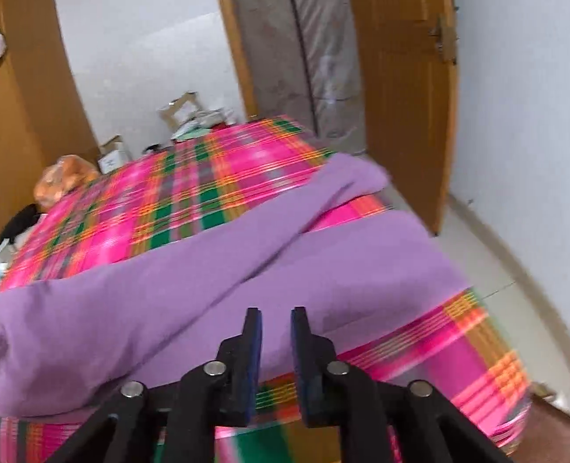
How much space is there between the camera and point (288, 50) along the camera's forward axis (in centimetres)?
149.9

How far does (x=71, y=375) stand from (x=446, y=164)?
4.145 ft

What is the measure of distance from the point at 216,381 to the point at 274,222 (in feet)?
0.733

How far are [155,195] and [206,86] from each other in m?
1.191

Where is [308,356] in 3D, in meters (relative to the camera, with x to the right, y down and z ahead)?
(0.008, 0.041, 0.083)

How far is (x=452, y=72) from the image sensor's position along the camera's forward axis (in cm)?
72.5

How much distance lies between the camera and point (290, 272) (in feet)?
0.770

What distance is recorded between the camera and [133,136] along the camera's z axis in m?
1.403

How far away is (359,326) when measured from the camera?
0.186m

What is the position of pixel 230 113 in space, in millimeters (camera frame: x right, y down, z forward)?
(-285, -629, 1325)

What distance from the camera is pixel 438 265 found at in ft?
0.695

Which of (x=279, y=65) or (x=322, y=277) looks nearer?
(x=322, y=277)

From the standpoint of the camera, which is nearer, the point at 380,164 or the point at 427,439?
the point at 427,439

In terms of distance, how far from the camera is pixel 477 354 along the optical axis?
145 mm

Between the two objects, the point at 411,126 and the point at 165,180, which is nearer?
the point at 165,180

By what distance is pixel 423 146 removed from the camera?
44.14 inches

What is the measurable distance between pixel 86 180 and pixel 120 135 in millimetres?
718

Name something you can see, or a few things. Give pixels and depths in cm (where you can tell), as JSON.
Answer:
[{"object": "purple garment", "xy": [236, 279], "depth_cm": 23.4}, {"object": "wooden wardrobe", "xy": [3, 112]}, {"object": "open wooden door", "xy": [404, 68], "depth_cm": 104.7}]
